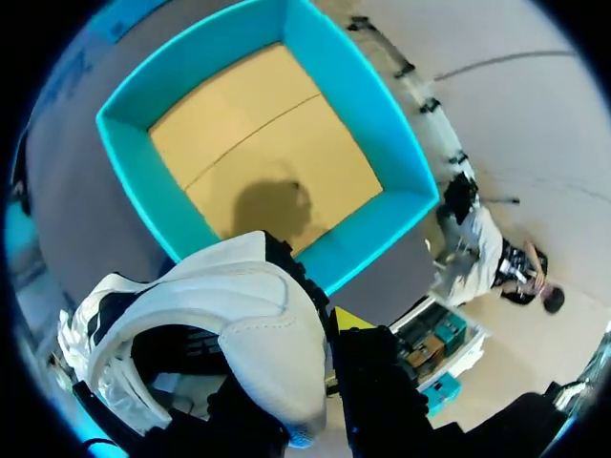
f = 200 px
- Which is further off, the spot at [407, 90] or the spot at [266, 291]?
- Checking the spot at [407, 90] against the spot at [266, 291], the farther from the camera turns out to be the spot at [407, 90].
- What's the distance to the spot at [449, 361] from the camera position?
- In camera coordinates, the spot at [449, 361] has a depth of 47.1 in.
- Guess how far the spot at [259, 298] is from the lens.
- Measured from the camera, the spot at [259, 298] is 3.3 in away.
